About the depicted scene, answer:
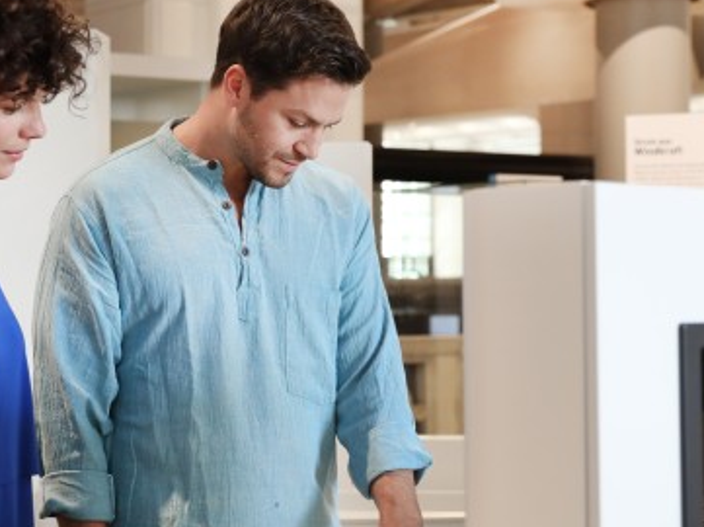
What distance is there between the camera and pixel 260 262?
231 centimetres

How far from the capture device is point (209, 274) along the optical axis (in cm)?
228

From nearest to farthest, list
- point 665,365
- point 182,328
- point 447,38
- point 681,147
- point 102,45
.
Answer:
point 665,365, point 182,328, point 102,45, point 681,147, point 447,38

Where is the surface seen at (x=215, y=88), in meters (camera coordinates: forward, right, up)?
(2.35, -0.18, 0.23)

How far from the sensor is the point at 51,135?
4.17 m

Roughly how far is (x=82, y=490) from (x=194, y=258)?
323mm

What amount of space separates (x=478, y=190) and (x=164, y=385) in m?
0.58

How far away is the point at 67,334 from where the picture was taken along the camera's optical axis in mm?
2239

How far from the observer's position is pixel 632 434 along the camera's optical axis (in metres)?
1.81

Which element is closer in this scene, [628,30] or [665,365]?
[665,365]

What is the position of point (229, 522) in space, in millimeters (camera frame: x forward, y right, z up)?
(2276, -156, -328)

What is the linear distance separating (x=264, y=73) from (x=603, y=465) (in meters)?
0.75

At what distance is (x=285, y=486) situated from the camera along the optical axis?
231 centimetres

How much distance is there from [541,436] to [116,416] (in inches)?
27.2

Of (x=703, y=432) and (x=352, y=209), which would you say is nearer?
(x=703, y=432)

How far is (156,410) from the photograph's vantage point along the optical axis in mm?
2278

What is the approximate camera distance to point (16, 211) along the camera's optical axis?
160 inches

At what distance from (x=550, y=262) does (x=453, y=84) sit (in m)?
9.23

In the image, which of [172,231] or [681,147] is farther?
[681,147]

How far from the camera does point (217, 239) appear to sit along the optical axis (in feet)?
7.51

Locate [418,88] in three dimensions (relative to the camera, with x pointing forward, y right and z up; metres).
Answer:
(11.13, 0.41, 1.08)

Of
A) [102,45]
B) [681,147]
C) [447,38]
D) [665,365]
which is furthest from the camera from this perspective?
[447,38]

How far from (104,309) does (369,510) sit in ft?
7.47
